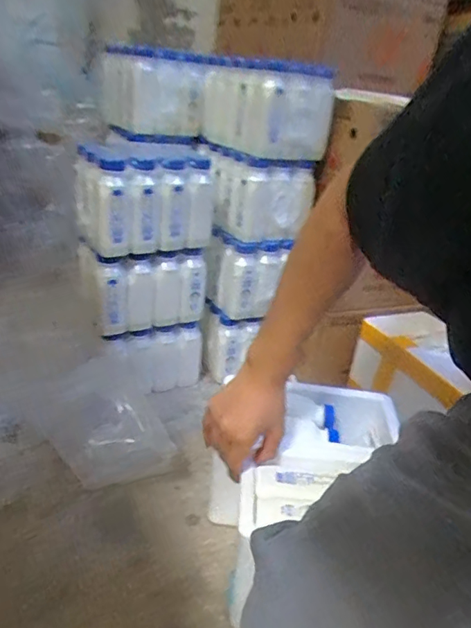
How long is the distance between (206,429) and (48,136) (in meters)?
0.766

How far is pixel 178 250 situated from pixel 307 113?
0.323 meters

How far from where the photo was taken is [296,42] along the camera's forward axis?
1.041 m

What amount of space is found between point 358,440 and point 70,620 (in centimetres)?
46.0

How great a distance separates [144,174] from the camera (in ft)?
2.481

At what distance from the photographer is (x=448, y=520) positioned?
0.866 feet

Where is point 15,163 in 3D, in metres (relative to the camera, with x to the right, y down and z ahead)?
(-0.454, -0.311, 1.024)

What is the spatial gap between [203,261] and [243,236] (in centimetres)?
9.5

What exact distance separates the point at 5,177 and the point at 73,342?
1.508 ft

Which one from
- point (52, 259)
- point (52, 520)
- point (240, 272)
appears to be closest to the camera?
point (52, 520)

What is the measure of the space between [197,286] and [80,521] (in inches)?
16.76

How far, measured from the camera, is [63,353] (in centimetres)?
83.7

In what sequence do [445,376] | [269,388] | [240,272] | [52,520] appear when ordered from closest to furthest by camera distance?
[269,388], [52,520], [445,376], [240,272]

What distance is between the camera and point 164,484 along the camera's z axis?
2.528 feet

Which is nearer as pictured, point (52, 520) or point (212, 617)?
point (212, 617)

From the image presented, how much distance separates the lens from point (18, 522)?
68.2 centimetres

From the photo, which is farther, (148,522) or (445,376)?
(445,376)

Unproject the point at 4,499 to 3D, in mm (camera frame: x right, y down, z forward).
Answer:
(-330, 265, 710)

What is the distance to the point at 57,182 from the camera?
1.208 metres

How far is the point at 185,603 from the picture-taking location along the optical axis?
611 mm

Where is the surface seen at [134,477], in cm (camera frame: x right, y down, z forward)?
(-15.7, 25.4, 76.9)

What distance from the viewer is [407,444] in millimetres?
361
